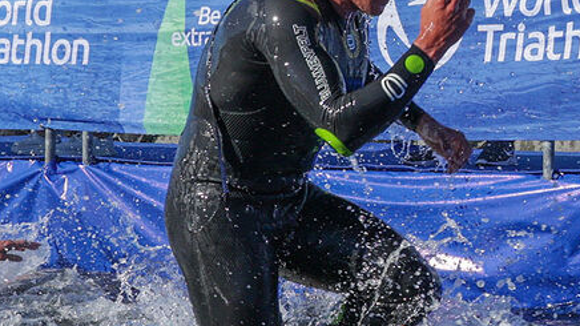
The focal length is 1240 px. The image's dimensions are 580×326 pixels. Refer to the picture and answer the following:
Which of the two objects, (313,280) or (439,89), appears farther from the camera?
(439,89)

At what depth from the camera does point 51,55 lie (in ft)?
25.1

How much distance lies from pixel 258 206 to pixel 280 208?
0.31 feet

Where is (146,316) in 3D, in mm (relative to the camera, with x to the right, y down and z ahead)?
(-640, 689, 5716)

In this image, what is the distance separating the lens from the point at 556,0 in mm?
6268

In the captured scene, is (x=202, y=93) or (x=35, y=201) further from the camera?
(x=35, y=201)

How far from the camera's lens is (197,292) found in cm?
428

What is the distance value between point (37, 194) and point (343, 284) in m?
3.83

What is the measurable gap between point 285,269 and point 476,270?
2371 mm

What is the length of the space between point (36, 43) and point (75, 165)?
2.58ft

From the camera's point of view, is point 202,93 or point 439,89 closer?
point 202,93

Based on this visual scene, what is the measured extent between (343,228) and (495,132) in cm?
231

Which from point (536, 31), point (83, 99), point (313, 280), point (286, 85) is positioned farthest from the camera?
point (83, 99)

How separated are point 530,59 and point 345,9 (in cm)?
246

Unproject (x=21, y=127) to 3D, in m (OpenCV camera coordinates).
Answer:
(-1.63, -0.22, 7.78)

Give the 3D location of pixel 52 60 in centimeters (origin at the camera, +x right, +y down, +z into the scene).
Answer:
(-143, -63, 766)

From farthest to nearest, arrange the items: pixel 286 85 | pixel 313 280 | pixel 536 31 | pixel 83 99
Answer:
pixel 83 99 > pixel 536 31 > pixel 313 280 > pixel 286 85

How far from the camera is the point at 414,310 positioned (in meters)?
4.42

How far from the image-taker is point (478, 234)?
6.61 meters

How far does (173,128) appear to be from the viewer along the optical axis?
722 cm

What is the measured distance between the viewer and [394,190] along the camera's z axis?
685 cm

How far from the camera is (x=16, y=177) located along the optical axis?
7918 millimetres

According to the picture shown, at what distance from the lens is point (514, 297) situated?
654 centimetres
